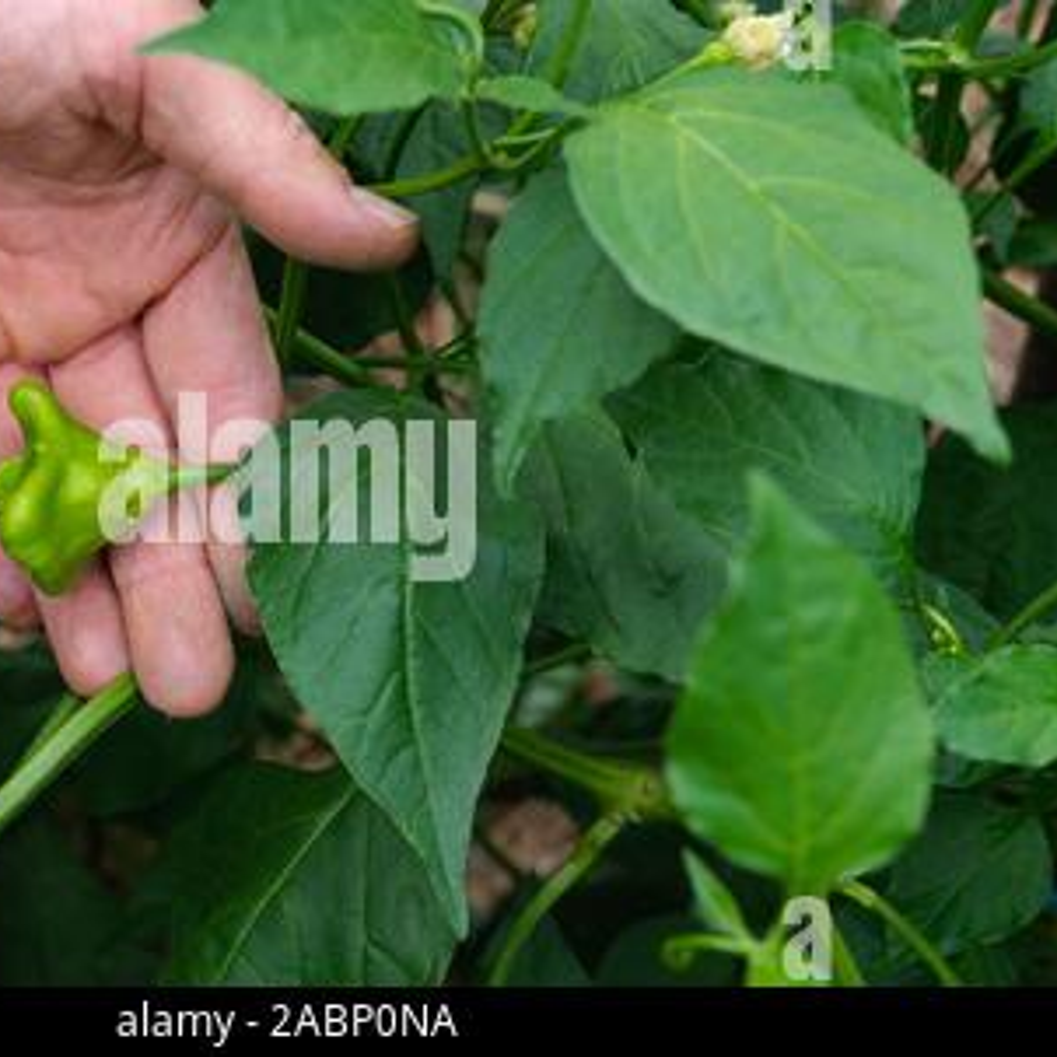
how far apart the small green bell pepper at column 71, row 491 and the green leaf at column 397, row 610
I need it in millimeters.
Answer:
89
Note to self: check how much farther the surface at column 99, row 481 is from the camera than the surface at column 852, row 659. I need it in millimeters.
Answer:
194
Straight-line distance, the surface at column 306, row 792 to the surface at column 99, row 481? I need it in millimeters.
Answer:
105
